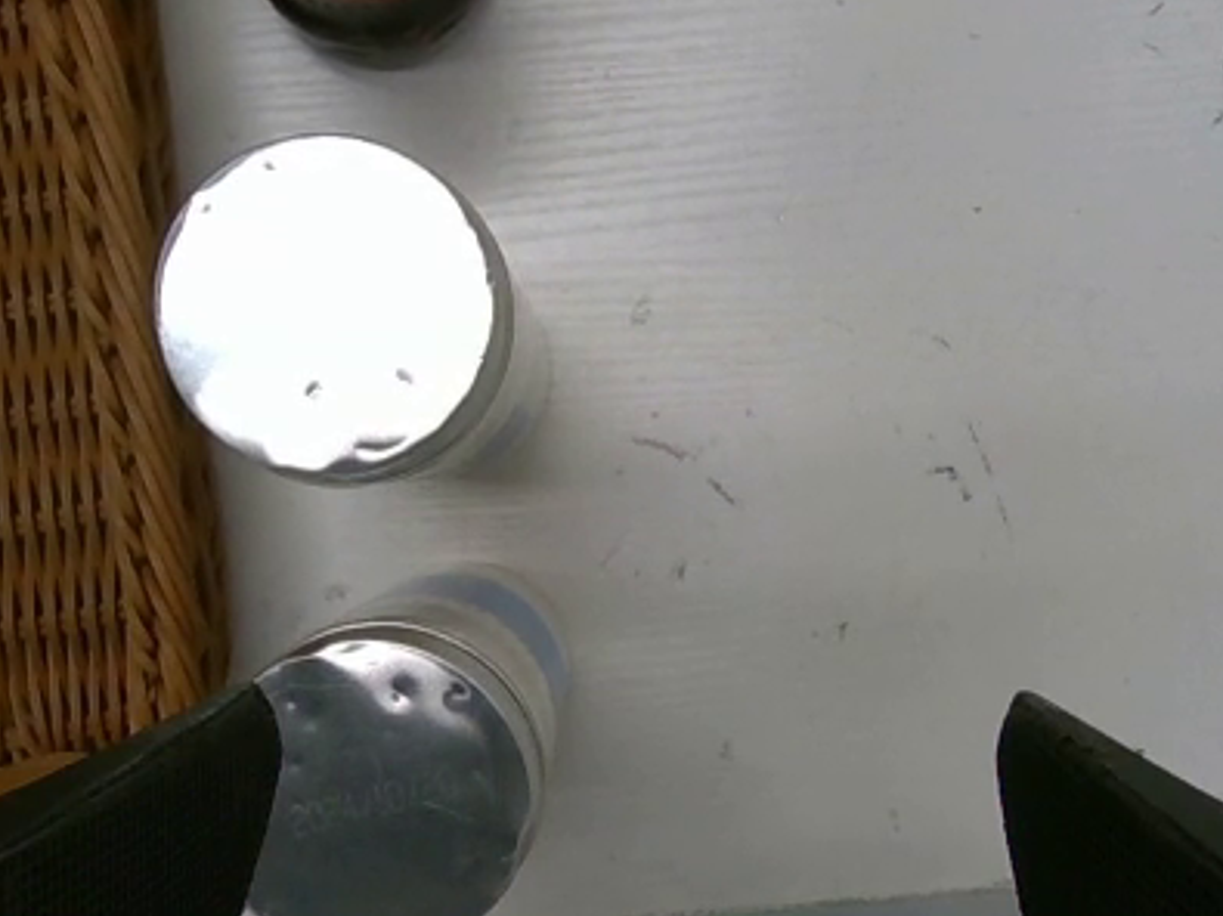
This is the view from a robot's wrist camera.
To fit around the silver cylinder seen at (351, 335), the fingers should spread 6 cm.
